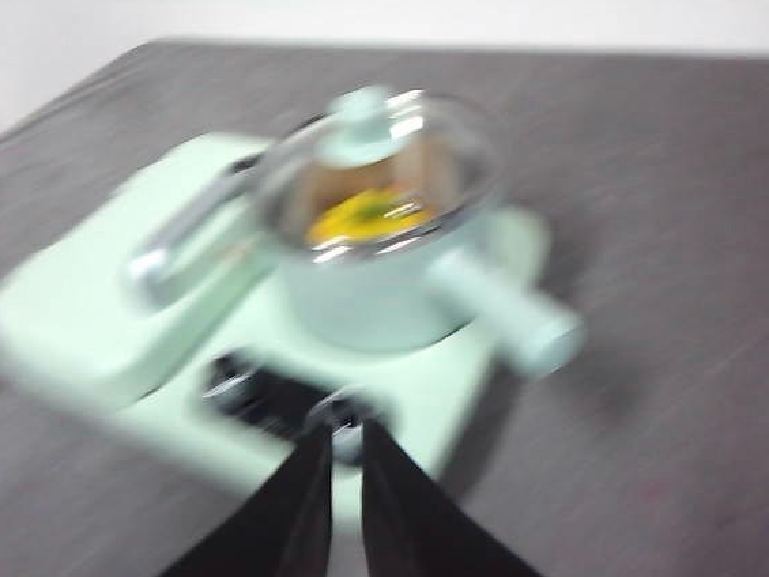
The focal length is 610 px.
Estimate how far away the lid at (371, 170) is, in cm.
37.2
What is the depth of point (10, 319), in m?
0.434
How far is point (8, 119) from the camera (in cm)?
144.4
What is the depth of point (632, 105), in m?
0.624
